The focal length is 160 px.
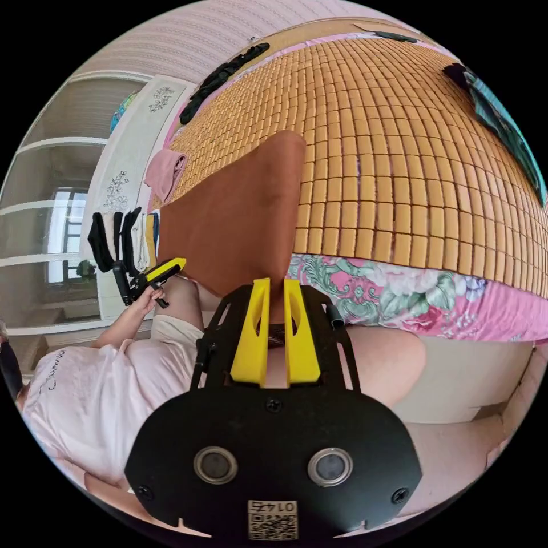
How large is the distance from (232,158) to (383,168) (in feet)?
1.144

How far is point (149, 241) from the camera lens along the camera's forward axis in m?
0.606

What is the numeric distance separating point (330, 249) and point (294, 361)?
0.574ft

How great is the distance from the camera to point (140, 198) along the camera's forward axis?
0.833 metres

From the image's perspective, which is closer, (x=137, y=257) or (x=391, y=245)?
(x=391, y=245)

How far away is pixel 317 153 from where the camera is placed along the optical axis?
0.206 meters

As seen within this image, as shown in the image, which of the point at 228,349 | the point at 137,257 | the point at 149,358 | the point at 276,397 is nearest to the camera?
the point at 276,397

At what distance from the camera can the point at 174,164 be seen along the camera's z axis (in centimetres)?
46.9

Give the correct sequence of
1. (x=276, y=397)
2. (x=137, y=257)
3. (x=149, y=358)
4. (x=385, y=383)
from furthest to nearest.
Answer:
(x=137, y=257) → (x=149, y=358) → (x=385, y=383) → (x=276, y=397)

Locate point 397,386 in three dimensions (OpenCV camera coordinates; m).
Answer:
(0.147, 0.129, 0.132)

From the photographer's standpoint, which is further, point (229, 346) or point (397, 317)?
point (397, 317)

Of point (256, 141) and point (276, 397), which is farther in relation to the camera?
point (256, 141)

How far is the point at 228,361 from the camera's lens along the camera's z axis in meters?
0.063

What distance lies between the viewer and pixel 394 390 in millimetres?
131

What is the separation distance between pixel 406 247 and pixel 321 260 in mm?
116

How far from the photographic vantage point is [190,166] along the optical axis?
46.7 centimetres

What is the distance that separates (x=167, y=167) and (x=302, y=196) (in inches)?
26.29

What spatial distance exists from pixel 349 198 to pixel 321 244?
0.245 ft

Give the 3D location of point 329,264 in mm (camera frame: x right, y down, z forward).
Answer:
(76, -20, 213)

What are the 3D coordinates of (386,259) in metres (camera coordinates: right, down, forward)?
(0.136, -0.024, 0.167)

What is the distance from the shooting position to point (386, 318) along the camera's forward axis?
181 millimetres

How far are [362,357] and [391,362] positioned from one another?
0.130 feet

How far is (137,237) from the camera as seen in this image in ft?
1.811
